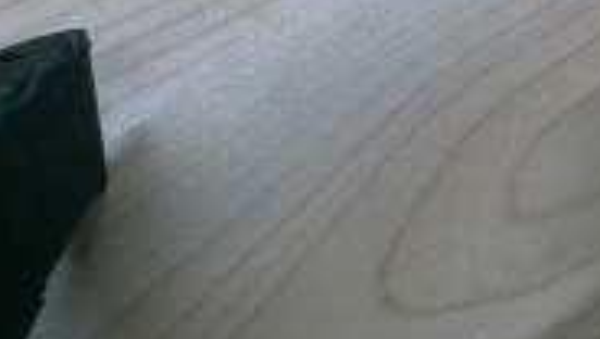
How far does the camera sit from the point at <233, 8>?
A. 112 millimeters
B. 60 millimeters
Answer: A
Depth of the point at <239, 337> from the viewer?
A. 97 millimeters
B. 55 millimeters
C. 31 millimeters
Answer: A
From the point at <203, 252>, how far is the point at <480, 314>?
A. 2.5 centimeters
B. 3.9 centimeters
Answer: B
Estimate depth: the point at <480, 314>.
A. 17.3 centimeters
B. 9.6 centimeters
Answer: B
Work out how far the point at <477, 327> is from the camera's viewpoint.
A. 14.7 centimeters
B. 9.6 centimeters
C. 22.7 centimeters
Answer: B
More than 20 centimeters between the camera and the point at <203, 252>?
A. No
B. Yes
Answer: A
